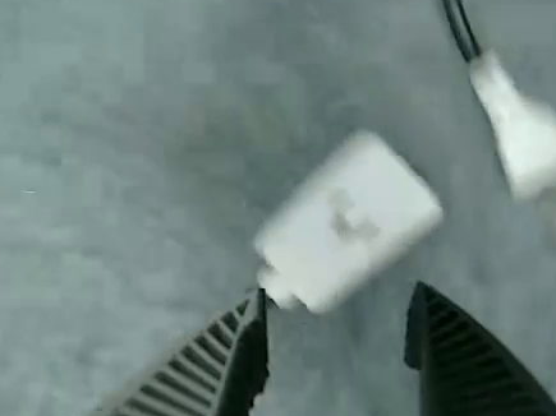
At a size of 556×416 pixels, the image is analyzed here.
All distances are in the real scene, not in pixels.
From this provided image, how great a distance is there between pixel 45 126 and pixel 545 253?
0.182 m

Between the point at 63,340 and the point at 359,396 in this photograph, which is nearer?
the point at 359,396

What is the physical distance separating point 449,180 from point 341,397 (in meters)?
0.079

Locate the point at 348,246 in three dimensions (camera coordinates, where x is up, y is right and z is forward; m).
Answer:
(-0.012, 0.021, 0.174)

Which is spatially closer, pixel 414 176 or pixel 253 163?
pixel 414 176

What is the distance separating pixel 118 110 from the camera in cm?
21.6

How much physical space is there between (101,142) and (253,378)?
131 mm

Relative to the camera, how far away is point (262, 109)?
7.97 inches

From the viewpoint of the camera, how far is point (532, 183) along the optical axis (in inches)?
6.95

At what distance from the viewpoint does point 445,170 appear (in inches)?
7.25

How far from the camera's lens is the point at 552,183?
0.574ft

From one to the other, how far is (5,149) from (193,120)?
0.075 metres

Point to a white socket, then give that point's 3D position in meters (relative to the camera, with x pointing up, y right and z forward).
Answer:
[352, 221], at (-0.004, 0.023, 0.174)

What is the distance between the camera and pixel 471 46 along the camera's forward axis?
0.185 m

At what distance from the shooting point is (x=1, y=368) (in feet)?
0.720

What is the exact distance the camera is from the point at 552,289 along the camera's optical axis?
0.565 ft

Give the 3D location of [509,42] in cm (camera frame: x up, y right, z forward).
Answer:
(5.4, 7.5, 18.3)

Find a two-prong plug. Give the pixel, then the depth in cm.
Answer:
(531,135), 17.7 cm
